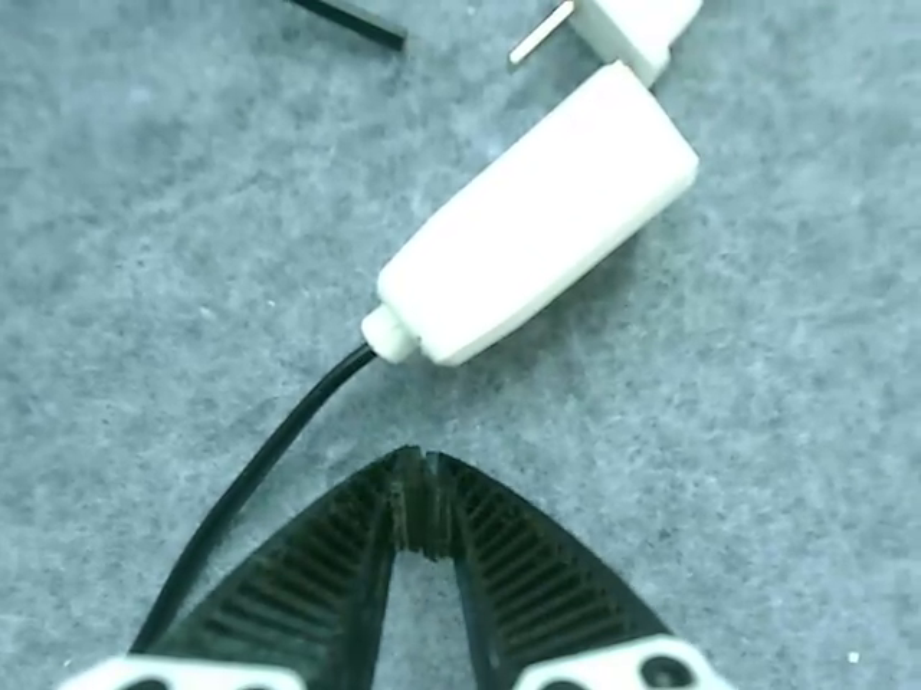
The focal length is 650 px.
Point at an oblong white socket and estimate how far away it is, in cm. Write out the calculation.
Position in the image: (534, 237)
Edge pixels: (376, 351), (663, 112)
Apparent size = √((663 - 376)² + (351 - 112)²) = 373 px
True size ≈ 5.7 cm
Distance from the camera = focal length × true size / apparent size = 650 × 5.7 / 373 = 9.9 cm
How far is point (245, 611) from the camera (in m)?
0.085
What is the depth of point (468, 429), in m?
0.127
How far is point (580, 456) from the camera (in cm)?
12.6
